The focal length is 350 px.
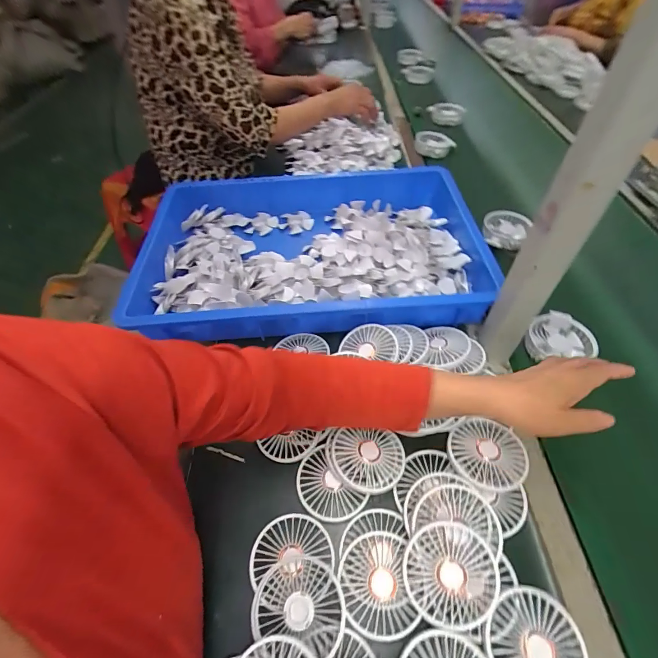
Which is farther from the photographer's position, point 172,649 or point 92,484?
point 172,649

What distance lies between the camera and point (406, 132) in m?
1.00

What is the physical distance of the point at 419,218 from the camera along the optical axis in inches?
27.27

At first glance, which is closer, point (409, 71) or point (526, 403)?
point (526, 403)

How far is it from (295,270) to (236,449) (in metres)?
0.31

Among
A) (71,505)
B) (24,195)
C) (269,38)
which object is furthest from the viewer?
(24,195)

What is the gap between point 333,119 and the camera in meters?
1.01

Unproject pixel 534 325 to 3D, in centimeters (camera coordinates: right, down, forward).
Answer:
(32.3, -0.5, 55.4)

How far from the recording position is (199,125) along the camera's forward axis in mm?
926

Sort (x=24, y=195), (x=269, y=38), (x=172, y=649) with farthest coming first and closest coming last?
(x=24, y=195) → (x=269, y=38) → (x=172, y=649)

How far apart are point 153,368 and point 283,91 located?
45.53 inches

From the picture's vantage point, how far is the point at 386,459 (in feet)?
1.39

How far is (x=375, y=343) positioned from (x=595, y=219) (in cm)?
28.0

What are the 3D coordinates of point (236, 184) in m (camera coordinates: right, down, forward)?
(-0.190, -0.296, 0.723)

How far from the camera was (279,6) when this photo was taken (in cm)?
161.9

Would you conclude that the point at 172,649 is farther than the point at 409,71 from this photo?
No

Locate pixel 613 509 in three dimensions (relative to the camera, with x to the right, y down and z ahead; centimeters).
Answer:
(49.1, 31.2, 60.9)

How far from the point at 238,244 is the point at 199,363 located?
443 millimetres

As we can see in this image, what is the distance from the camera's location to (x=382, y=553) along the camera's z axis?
372mm

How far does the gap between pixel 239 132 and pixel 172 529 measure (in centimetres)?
85.4

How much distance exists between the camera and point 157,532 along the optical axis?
25.7 centimetres

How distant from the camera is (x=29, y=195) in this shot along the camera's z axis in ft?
6.54

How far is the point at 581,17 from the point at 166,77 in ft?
6.17
